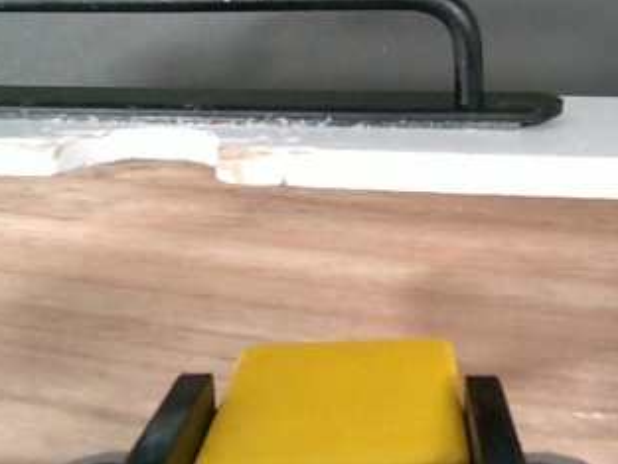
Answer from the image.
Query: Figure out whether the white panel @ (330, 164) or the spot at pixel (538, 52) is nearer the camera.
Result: the white panel @ (330, 164)
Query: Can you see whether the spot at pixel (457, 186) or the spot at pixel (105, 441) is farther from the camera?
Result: the spot at pixel (105, 441)
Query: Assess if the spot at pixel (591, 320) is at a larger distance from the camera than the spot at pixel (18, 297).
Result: no
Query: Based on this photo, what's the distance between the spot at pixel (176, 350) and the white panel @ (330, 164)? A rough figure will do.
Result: roughly 128 millimetres
